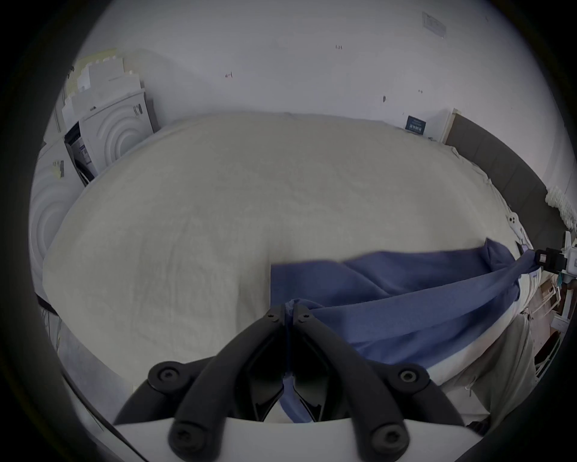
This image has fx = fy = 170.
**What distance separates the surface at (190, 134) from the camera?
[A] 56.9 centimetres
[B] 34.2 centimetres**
[A]

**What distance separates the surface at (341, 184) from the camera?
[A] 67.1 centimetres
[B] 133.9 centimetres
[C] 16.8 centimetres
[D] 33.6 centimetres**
[D]

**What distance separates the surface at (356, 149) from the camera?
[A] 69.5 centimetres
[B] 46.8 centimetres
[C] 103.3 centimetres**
[B]

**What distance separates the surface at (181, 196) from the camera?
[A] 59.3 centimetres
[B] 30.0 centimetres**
[B]

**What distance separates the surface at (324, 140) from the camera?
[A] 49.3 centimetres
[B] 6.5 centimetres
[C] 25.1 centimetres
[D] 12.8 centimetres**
[A]

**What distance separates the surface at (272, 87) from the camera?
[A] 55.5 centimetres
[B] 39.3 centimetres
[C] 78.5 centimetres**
[C]

